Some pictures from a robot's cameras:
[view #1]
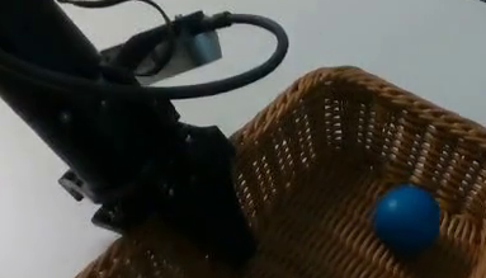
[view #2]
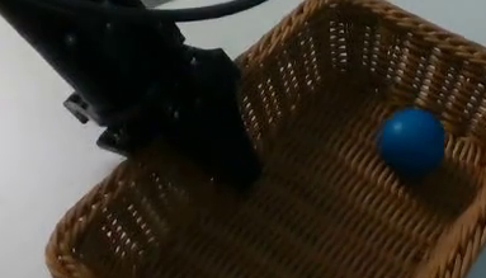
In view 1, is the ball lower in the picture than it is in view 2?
yes
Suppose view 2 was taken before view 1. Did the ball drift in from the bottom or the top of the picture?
the top
